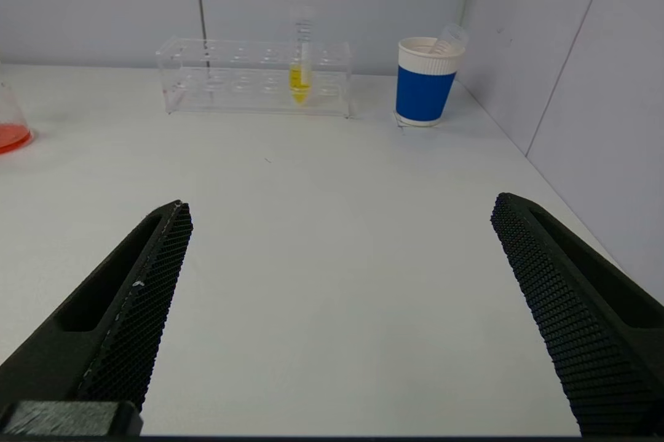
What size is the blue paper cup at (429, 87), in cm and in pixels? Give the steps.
Physical size: about 11.2 cm
Endpoints: (427, 125), (432, 37)
Apparent size = sqrt((432 - 427)^2 + (125 - 37)^2) = 88 px
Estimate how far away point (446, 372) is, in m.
0.238
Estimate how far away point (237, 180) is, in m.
0.393
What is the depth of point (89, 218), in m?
0.340
